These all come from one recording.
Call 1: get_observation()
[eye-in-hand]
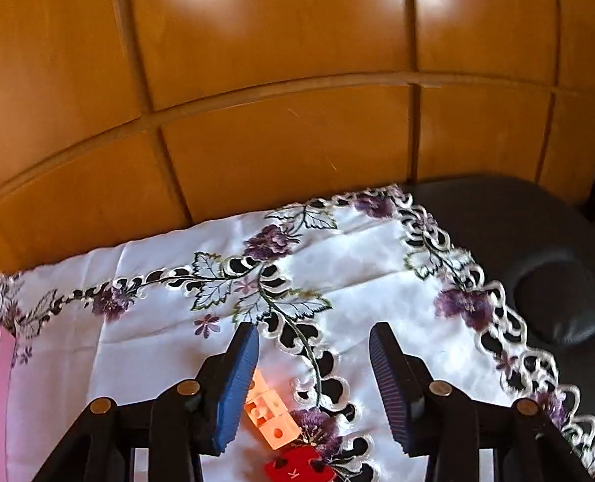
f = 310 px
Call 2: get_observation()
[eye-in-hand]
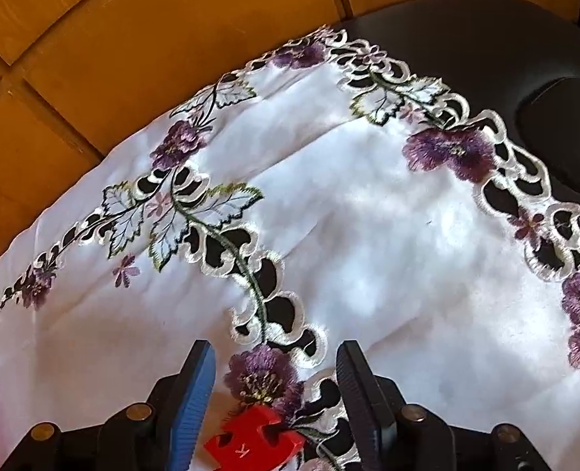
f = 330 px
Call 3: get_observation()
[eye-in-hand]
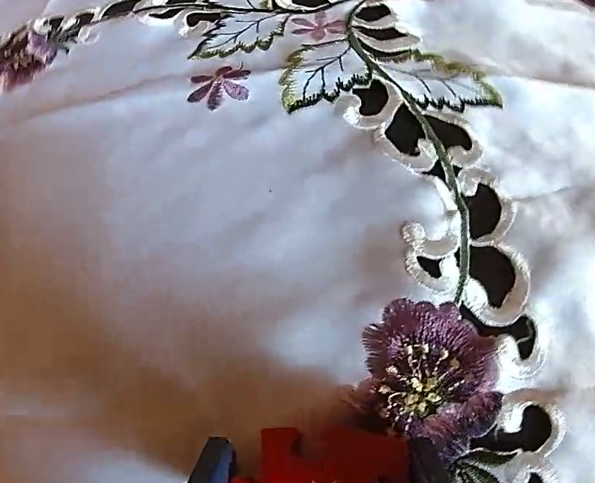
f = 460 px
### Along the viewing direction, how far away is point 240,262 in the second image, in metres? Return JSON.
{"estimate_m": 0.207}

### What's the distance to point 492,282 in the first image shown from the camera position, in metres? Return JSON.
{"estimate_m": 0.271}

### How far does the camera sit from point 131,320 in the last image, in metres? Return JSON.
{"estimate_m": 0.142}

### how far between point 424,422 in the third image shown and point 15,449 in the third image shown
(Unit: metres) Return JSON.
{"estimate_m": 0.132}

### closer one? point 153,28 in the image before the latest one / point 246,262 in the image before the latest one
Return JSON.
{"estimate": "point 246,262 in the image before the latest one"}

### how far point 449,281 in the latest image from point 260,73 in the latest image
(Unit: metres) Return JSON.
{"estimate_m": 0.122}

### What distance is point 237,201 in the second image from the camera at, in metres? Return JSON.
{"estimate_m": 0.232}

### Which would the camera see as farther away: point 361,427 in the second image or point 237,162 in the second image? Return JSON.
{"estimate": "point 237,162 in the second image"}

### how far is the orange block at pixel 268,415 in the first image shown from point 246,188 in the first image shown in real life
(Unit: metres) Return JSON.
{"estimate_m": 0.347}

